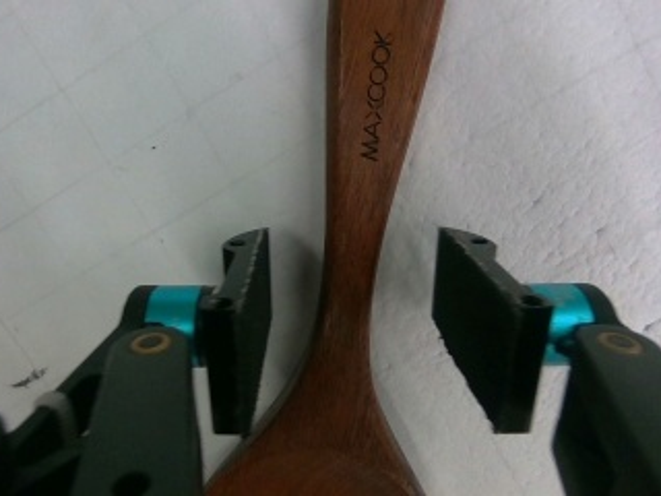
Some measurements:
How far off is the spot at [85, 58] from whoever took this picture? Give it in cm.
9.9 cm

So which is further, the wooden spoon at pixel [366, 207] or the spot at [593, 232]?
the spot at [593, 232]

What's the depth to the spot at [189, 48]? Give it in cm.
10.0 cm

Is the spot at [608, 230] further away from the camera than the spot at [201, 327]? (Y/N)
Y

